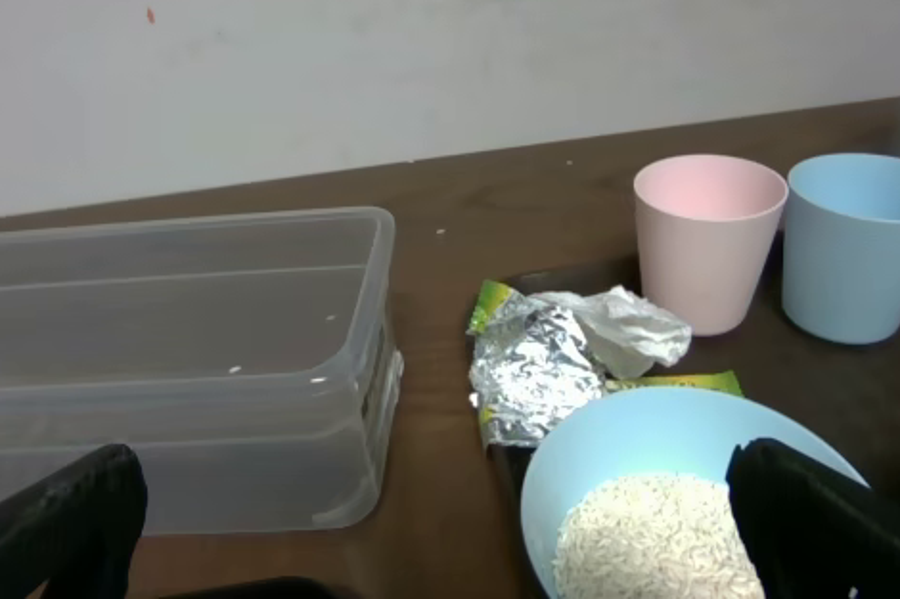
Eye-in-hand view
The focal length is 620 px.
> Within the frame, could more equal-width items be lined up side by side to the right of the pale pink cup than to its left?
no
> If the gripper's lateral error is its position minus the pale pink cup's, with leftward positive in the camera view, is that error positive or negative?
positive
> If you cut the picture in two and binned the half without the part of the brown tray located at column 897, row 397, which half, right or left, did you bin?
left
